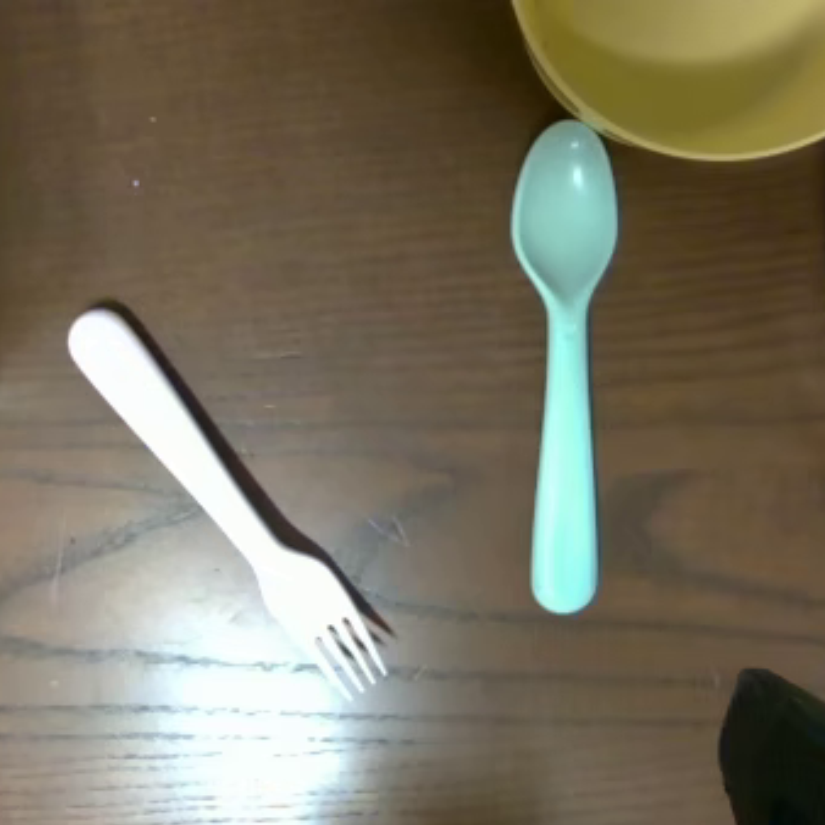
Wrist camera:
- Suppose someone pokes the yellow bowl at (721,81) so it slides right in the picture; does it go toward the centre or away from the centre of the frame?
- Away from the centre.
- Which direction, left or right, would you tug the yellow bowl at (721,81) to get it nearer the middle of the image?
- Left.
